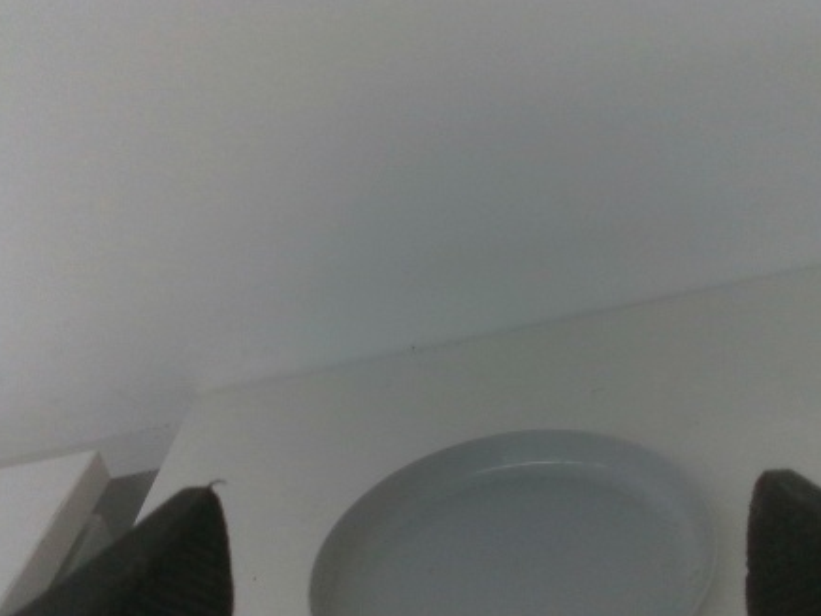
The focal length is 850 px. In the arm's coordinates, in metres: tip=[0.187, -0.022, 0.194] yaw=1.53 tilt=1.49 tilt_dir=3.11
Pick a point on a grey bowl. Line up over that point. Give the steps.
Grey bowl: at (509, 569)
Where the gripper would land: below the image
Gap right in the image ≈ -0.013 m
Gap up in the image ≈ 0.222 m
Image right, in the arm's axes = (cos(yaw), sin(yaw)) = (cos(1.53), sin(1.53)) = (0.041, 0.999)
Image up, in the arm's axes = (-sin(yaw), cos(yaw)) = (-0.999, 0.041)
Move = gap right * image right + gap up * image up = -0.013 * (0.041, 0.999) + 0.222 * (-0.999, 0.041) = (-0.222, -0.004) m
Goal = tip + move = (0.187, -0.022) + (-0.222, -0.004) = (-0.035, -0.026) m
Distance to move = sqrt((-0.222)^2 + (-0.004)^2) = 0.222 m
Lined up already (within 0.02 m)? 0.222 >= 0.02, so no
